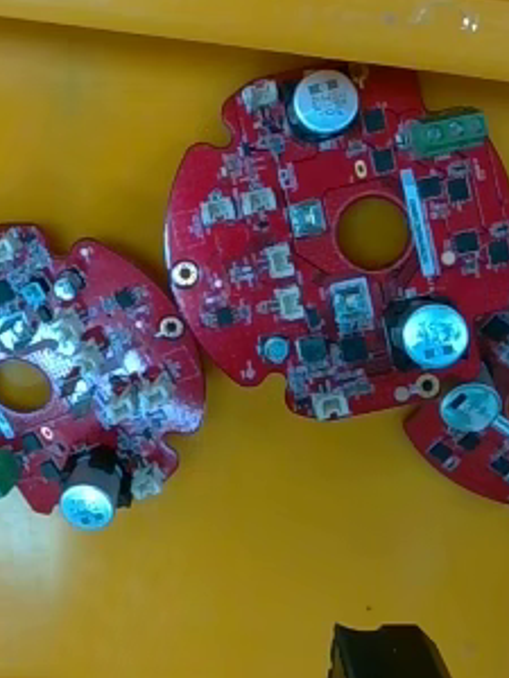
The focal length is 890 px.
(1) What's nearer the camera in this picture, pixel (102, 91) or pixel (478, 570)? Reply in plain English.
Solution: Of pixel (102, 91) and pixel (478, 570), the shallower in depth is pixel (102, 91).
(2) What's nearer the camera in this picture, pixel (200, 28) or pixel (324, 245)? Reply in plain English.
Solution: Of pixel (200, 28) and pixel (324, 245), the shallower in depth is pixel (200, 28).
(3) If you measured straight from pixel (324, 245) to pixel (102, 91) with a ruler, what would you get? Reply in plain English.
Solution: As the crow flies, pixel (324, 245) to pixel (102, 91) is 0.071 m.
(4) Camera-to-pixel (308, 279) range? Reply in plain English.
Solution: The camera is separated from pixel (308, 279) by 0.235 m.
(5) depth from camera for pixel (78, 220)
Reply in plain English.
Solution: The range from the camera to pixel (78, 220) is 0.242 m.
(6) What's the distance from my viewpoint to pixel (254, 136)? Reply in plain English.
Solution: The estimated depth of pixel (254, 136) from the camera is 0.231 m.
